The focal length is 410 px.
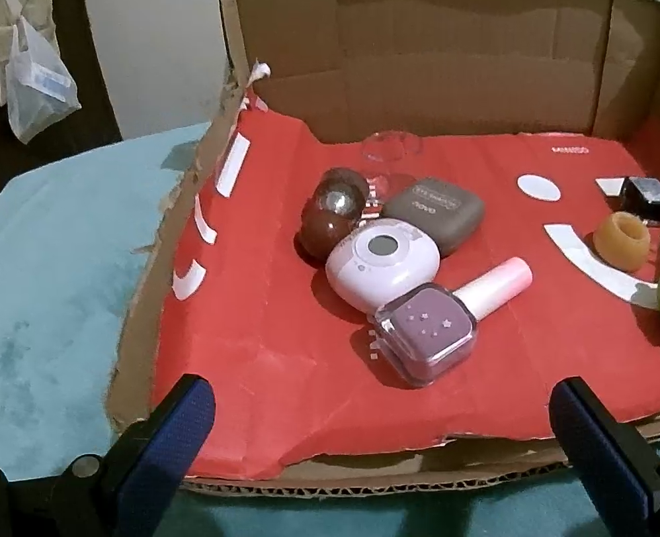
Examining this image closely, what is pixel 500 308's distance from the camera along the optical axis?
18.2 cm

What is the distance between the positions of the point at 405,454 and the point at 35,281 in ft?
0.902

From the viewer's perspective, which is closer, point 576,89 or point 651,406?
point 651,406

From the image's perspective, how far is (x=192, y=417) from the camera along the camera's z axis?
0.318 ft

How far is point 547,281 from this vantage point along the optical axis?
19.0 centimetres

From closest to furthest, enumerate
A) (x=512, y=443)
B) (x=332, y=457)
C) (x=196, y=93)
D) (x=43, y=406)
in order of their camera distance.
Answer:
(x=512, y=443) → (x=332, y=457) → (x=43, y=406) → (x=196, y=93)

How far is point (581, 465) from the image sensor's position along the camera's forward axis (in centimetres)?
7.6

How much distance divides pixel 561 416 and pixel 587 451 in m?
0.016

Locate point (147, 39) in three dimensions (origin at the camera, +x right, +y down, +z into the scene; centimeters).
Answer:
(-64.9, -76.7, 113.7)

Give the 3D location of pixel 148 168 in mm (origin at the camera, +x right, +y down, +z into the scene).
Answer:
(-166, -88, 336)

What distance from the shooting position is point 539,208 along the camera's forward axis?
0.761 feet

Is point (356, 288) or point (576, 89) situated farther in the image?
point (576, 89)

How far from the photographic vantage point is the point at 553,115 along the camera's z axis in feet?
0.932

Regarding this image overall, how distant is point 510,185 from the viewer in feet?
0.824

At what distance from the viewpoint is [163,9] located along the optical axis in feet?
3.499

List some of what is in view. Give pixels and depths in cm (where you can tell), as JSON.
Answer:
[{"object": "brown case", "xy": [436, 212], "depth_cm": 20.9}, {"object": "round lilac case", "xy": [381, 263], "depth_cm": 18.0}, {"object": "dark shiny ball", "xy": [335, 202], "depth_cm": 21.7}, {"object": "clear glass lid", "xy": [390, 147]}, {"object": "purple nail polish bottle", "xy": [430, 328], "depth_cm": 15.8}, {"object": "cardboard tray", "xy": [450, 46], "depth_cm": 25.5}]

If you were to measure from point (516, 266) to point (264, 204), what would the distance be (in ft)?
0.456

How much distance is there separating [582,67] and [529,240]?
6.84 inches
